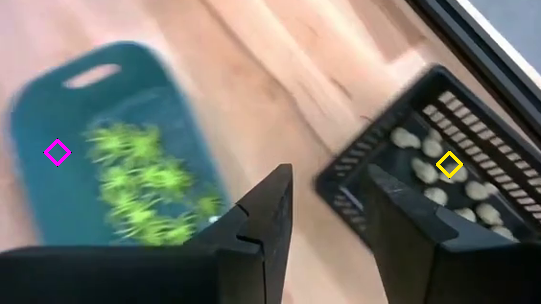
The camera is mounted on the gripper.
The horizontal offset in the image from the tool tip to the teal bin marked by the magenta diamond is 19 centimetres to the left.
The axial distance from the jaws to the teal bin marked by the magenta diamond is 10 centimetres.
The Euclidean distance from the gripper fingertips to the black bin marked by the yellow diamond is 15 centimetres.
